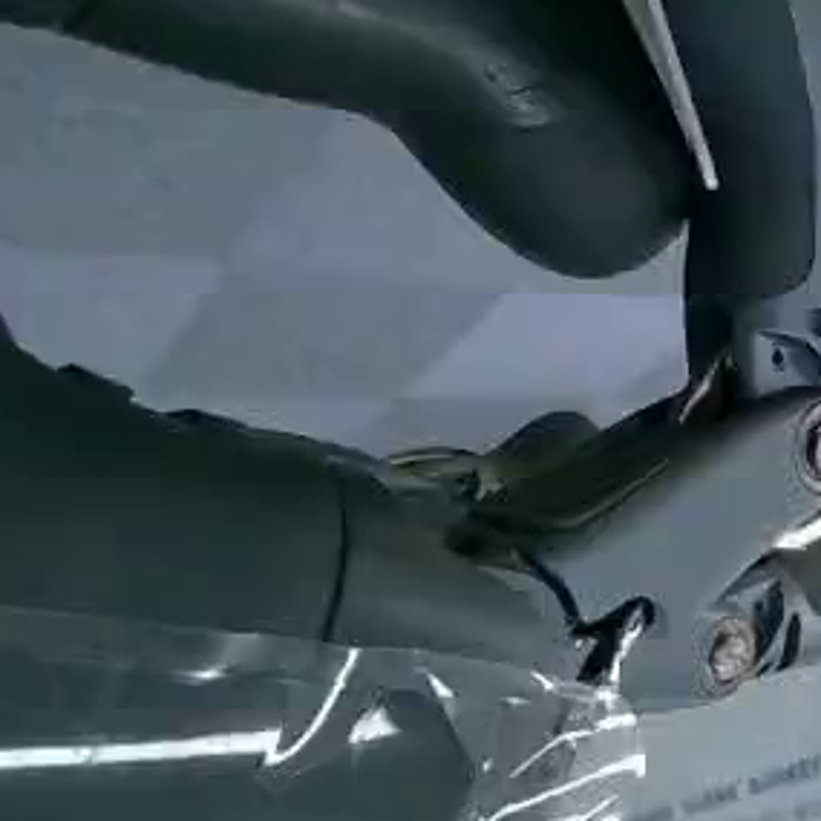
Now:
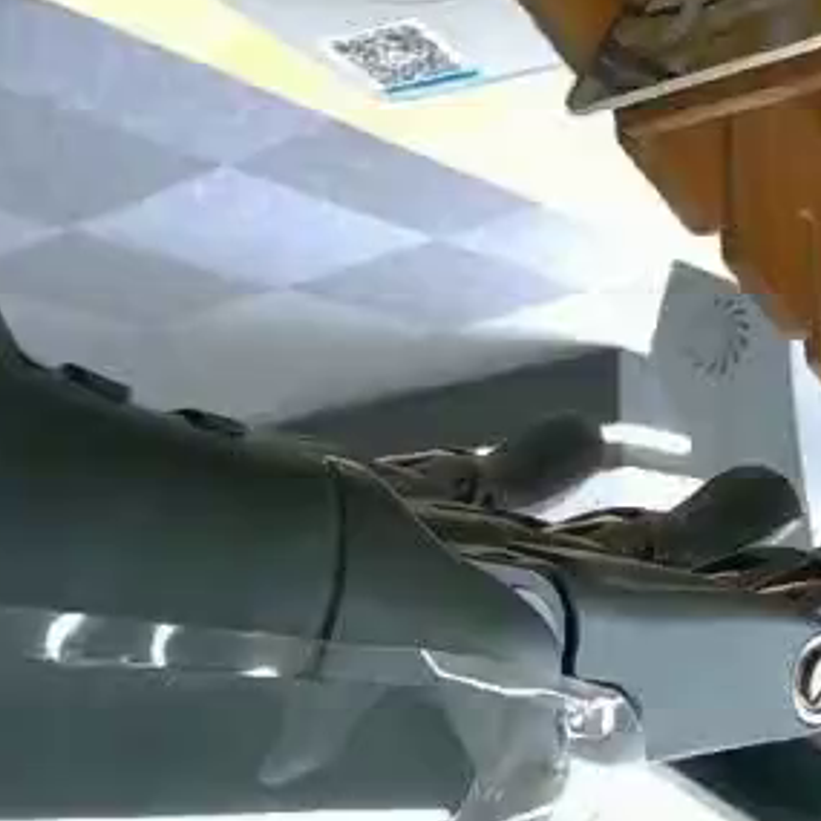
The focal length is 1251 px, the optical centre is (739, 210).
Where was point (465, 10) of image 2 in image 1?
out of view
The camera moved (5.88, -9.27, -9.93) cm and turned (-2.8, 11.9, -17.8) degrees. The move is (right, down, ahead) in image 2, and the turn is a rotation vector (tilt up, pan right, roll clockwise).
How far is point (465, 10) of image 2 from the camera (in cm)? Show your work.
Same point in image 1: out of view, so can't triangulate
Estimated depth ≈ 23.1 cm
